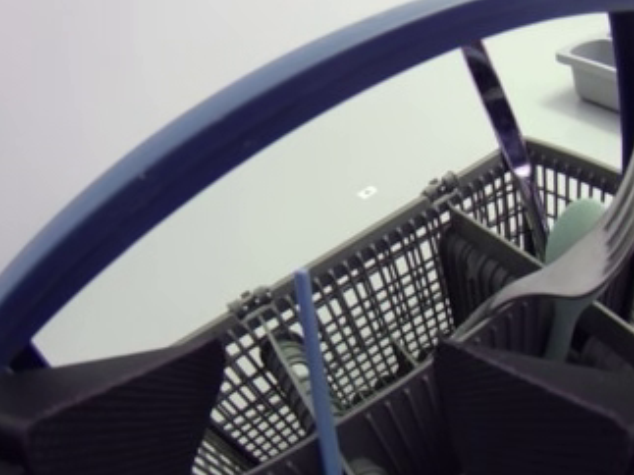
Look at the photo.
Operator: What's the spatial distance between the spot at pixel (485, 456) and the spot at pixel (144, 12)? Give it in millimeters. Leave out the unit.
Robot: 612
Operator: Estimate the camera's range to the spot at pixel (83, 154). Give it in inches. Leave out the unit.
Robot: 22.0
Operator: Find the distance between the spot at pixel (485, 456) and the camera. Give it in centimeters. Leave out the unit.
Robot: 7.4
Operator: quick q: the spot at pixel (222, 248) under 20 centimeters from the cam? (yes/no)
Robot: No.
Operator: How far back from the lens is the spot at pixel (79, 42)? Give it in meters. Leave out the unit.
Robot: 0.488
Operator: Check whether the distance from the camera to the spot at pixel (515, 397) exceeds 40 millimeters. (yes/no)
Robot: Yes.
